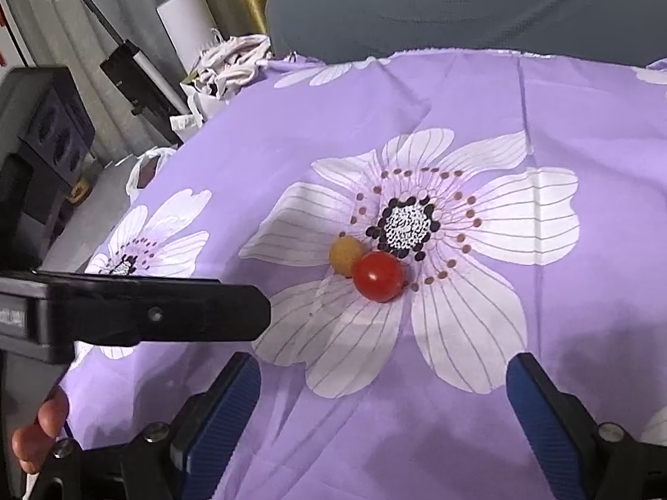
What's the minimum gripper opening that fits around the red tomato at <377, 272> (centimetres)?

3.2 centimetres.

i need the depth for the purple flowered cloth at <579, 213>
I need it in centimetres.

21.3 centimetres.

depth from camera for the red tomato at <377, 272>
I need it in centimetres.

22.6 centimetres.

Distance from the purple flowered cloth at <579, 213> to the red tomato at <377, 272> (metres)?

0.136 metres.

